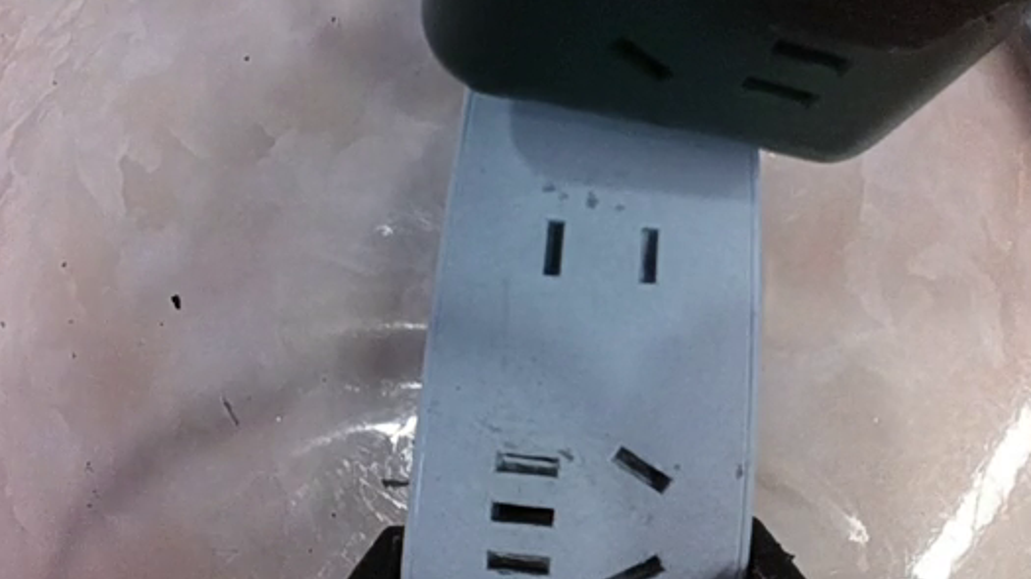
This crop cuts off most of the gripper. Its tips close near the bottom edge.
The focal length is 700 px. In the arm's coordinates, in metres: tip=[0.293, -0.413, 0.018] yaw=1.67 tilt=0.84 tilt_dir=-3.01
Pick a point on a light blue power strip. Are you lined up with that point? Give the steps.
Light blue power strip: pixel (578, 534)
Spot straight below the gripper: (567, 554)
Error right in the picture ≈ 0.002 m
Error up in the picture ≈ 0.005 m
Picture right, in the arm's axes = (cos(yaw), sin(yaw)) = (cos(1.67), sin(1.67)) = (-0.099, 0.995)
Picture up, in the arm's axes = (-sin(yaw), cos(yaw)) = (-0.995, -0.099)
Move = error right × picture right + error up × picture up = 0.002 × (-0.099, 0.995) + 0.005 × (-0.995, -0.099) = (-0.005, 0.001) m
Target = tip + move = (0.293, -0.413) + (-0.005, 0.001) = (0.288, -0.412) m
Distance to move = √((-0.005)² + 0.001²) = 0.005 m
Lined up (within 0.02 m)? 0.005 < 0.02, so yes
